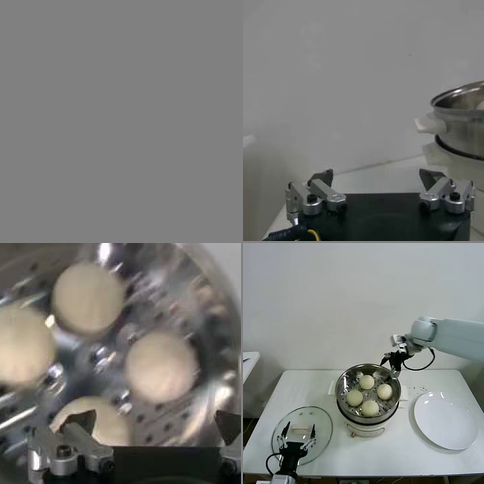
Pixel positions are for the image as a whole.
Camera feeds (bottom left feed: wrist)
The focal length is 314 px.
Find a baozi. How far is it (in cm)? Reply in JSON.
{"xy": [161, 365], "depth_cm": 31.0}
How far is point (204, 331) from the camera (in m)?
0.339
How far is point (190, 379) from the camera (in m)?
0.321
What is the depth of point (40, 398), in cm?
31.2
